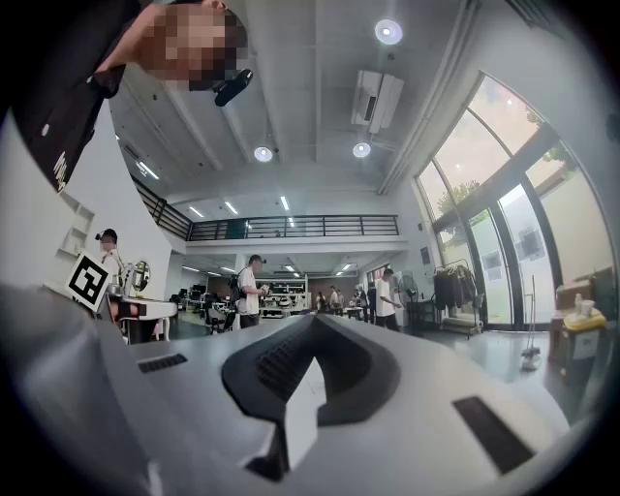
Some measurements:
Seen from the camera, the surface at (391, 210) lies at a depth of 4.99 meters.
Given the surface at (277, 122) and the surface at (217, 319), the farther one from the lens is the surface at (277, 122).
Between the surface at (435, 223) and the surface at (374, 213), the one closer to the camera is the surface at (435, 223).
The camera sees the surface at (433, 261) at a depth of 3.15 meters.
